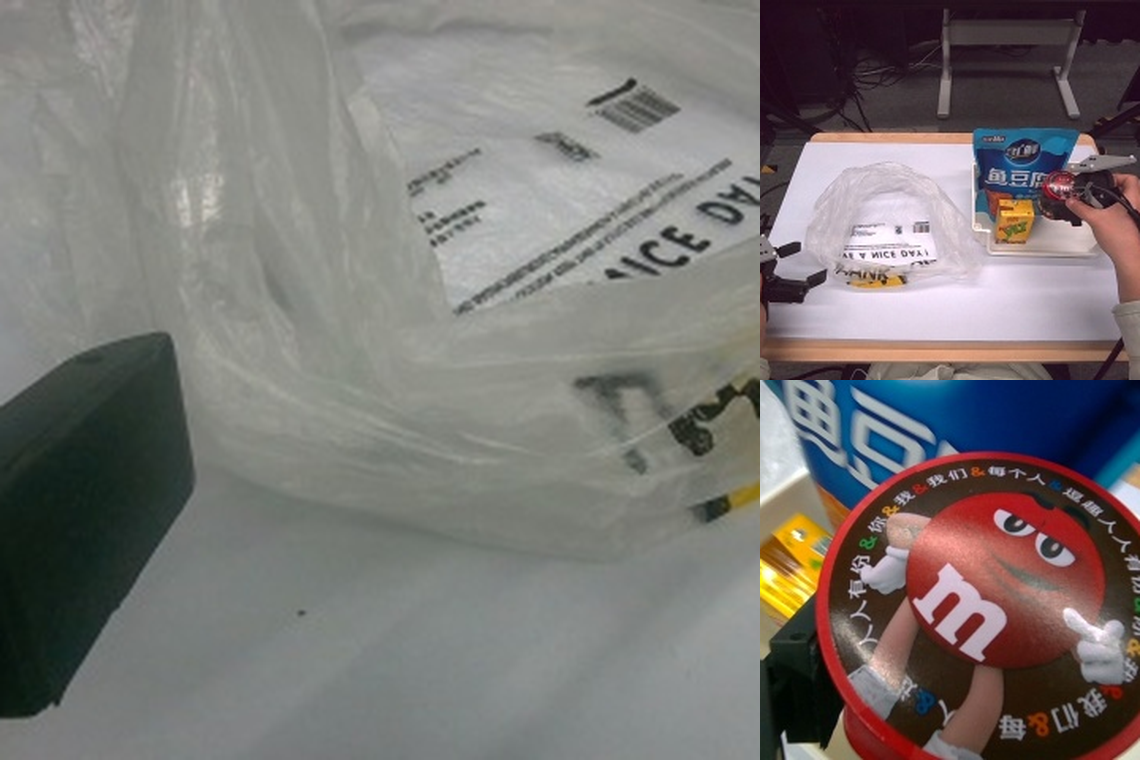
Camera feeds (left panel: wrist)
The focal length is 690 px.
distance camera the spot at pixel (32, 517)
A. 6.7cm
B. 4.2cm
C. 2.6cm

A. 6.7cm

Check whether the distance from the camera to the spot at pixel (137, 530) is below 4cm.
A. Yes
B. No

B. No

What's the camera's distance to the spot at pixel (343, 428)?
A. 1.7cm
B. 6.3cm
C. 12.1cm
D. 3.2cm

C. 12.1cm

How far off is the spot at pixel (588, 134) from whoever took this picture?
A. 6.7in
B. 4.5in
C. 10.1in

C. 10.1in

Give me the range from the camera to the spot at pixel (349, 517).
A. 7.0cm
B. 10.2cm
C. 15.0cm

C. 15.0cm

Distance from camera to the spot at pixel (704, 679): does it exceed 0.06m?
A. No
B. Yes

B. Yes

